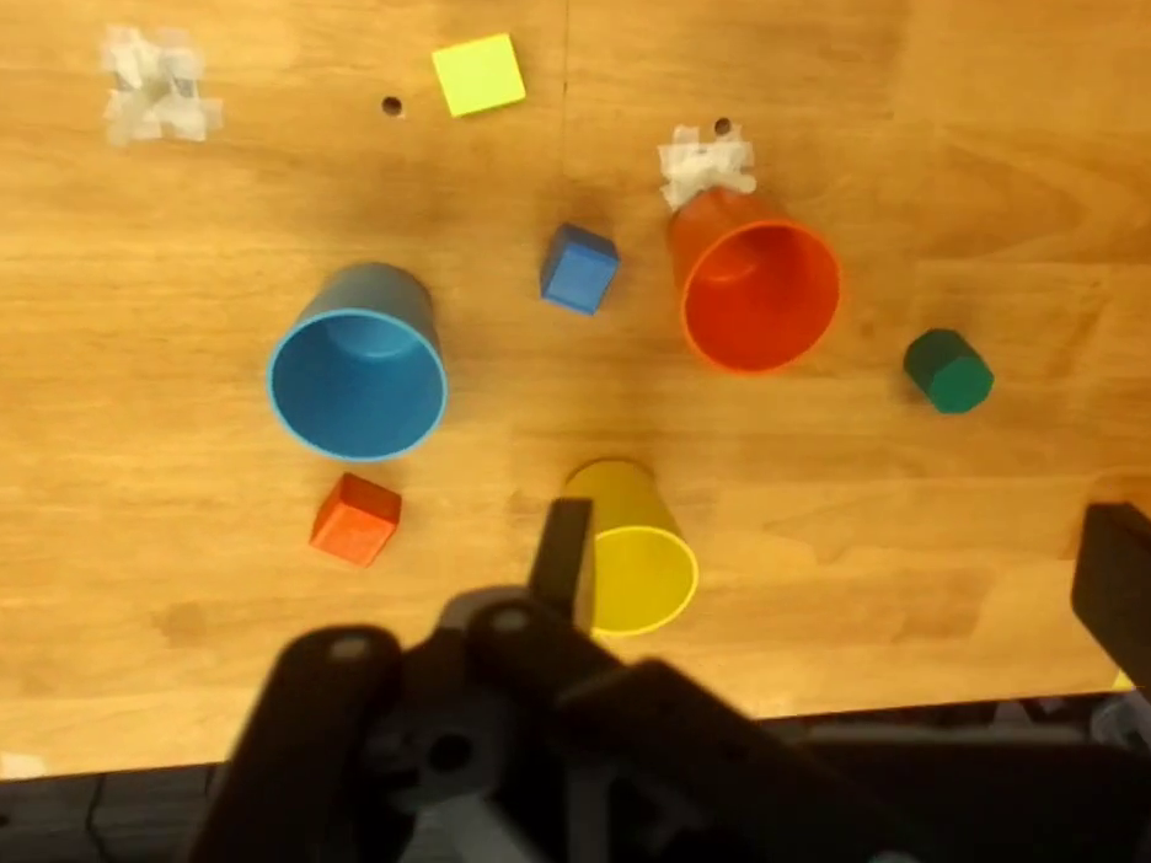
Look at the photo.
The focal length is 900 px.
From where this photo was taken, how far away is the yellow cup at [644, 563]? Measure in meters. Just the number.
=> 0.526
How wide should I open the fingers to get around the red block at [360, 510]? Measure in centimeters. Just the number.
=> 4.0
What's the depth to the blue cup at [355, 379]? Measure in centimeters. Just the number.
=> 46.1
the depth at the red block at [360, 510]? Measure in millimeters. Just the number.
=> 504
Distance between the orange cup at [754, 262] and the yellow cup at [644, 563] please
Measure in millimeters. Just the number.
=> 183
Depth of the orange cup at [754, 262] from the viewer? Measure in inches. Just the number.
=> 19.3
